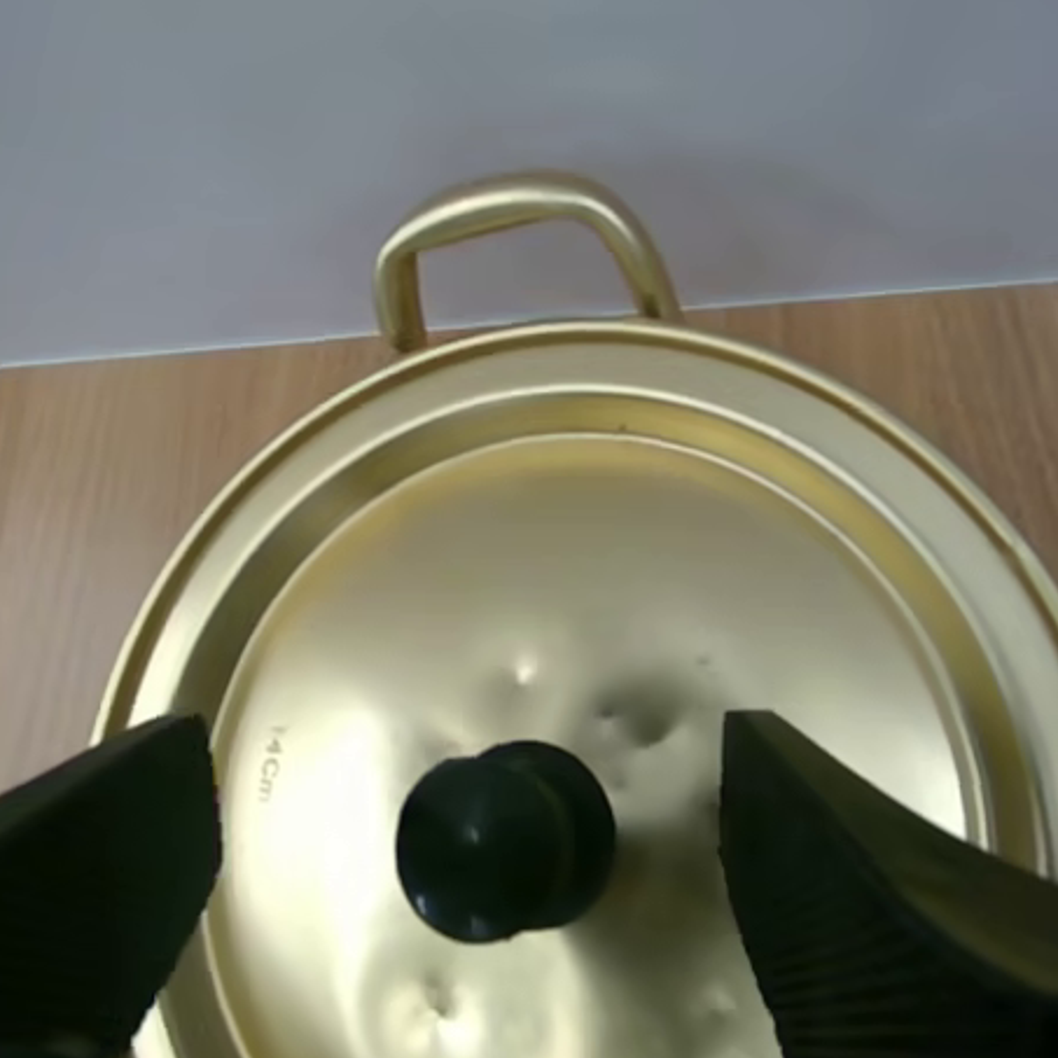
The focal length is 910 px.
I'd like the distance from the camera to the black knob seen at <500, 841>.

0.12 m

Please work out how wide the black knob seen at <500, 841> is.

0.02 m

